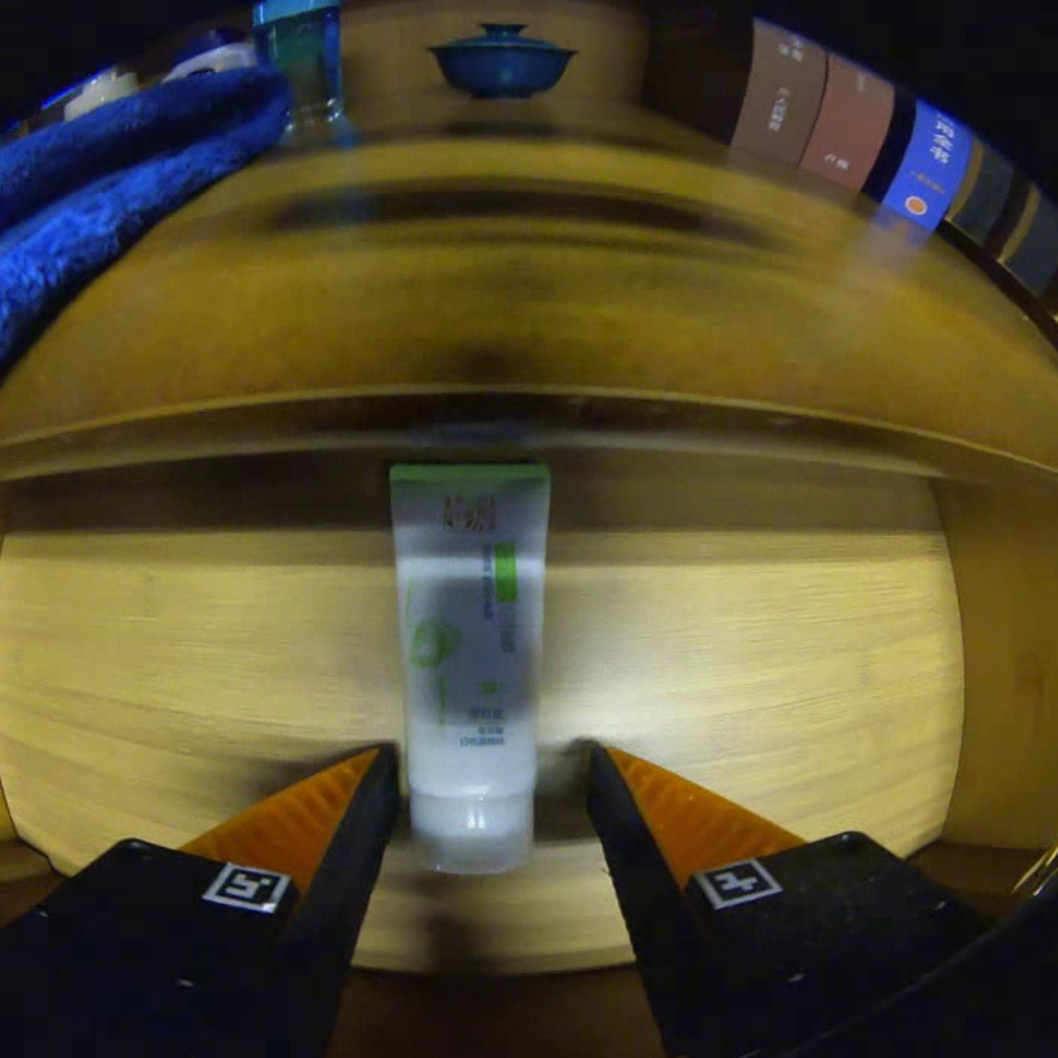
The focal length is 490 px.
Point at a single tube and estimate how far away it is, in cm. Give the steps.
Position in the image: (470, 634)
Endpoints: (405, 667), (538, 667)
Size in the image = 538 - 405 = 133 px
Physical size ≈ 3.8 cm
Distance = focal length · physical size / size in the image = 490 · 3.8 / 133 = 14.0 cm
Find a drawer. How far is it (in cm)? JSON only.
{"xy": [121, 664], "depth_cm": 15.2}
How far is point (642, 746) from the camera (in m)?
0.15
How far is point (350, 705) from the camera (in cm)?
15.3
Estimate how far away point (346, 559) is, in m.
0.17
